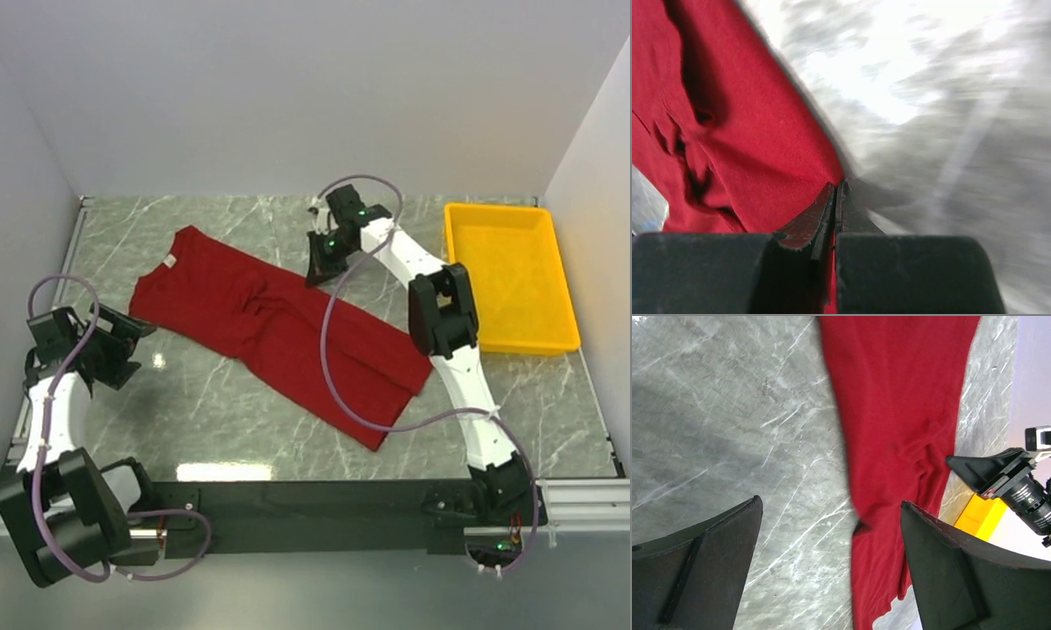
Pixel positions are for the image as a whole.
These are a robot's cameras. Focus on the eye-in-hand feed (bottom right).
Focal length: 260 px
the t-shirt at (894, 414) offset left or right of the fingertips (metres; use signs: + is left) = -0.066
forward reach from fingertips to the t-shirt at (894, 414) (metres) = 0.161
